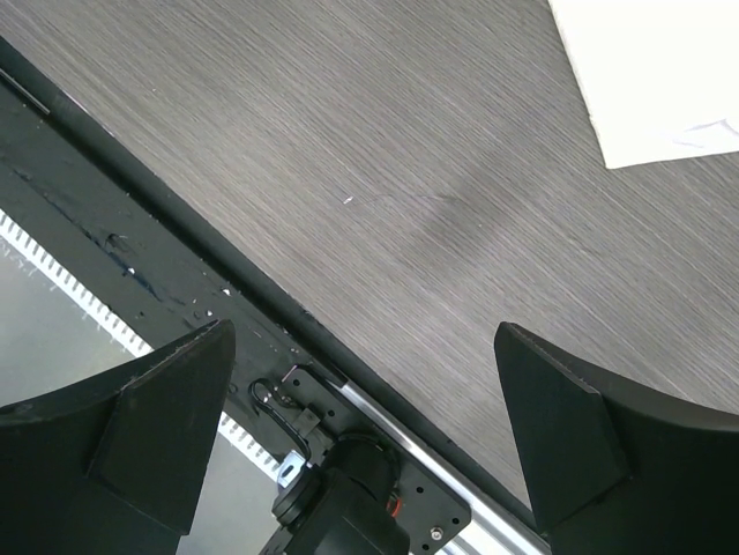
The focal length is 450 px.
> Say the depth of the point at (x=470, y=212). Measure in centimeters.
Around 34.0 centimeters.
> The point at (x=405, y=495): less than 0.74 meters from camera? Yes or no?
Yes.
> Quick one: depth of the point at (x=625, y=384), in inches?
Close to 3.6 inches.
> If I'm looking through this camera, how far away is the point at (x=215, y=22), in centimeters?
35.7 centimeters.
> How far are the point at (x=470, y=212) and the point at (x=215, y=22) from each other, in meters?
The distance is about 0.252 meters.
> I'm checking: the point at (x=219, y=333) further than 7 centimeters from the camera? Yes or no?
Yes.
